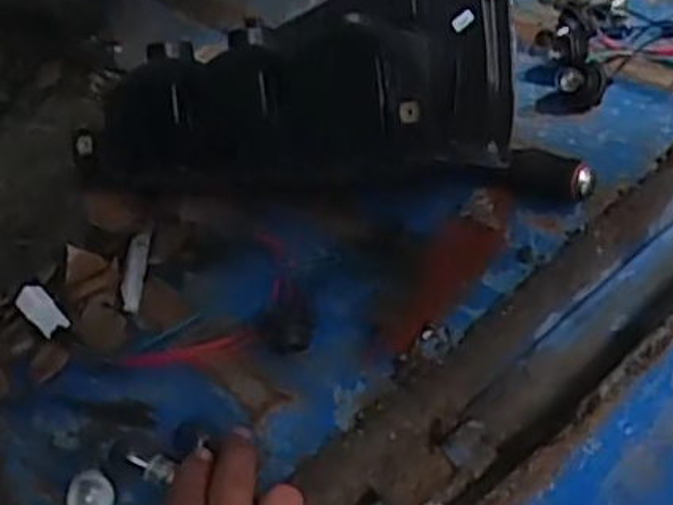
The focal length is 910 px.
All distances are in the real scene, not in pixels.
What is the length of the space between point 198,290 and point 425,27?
0.25 m

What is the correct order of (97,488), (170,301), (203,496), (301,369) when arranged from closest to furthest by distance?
(203,496) → (97,488) → (301,369) → (170,301)

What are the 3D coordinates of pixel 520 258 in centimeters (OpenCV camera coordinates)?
(11.6, 0.4, 57.3)

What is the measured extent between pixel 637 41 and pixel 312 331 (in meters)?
0.36

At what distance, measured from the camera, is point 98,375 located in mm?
565

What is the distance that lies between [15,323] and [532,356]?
0.34 m

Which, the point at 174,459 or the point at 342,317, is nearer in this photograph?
the point at 174,459

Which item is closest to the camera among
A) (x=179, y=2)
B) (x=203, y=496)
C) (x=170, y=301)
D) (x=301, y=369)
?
(x=203, y=496)

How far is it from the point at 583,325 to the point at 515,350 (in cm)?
5.0

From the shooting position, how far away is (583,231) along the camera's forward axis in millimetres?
577

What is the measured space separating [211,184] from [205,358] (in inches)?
5.35

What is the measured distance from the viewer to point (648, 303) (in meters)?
0.58

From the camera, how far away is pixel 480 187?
0.60 meters

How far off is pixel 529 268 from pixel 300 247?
15.4 centimetres

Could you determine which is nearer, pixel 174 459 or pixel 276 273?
pixel 174 459

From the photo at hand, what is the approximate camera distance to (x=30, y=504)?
0.50 m

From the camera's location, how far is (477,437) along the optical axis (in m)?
0.51

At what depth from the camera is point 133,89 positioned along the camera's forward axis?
2.128 feet

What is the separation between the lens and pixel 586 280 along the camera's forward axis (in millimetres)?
574

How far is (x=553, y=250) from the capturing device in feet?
1.89

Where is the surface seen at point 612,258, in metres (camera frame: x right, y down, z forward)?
(0.176, 0.004, 0.581)

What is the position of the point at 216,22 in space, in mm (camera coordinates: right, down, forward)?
(-119, -228, 892)

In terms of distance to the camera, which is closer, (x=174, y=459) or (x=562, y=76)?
(x=174, y=459)
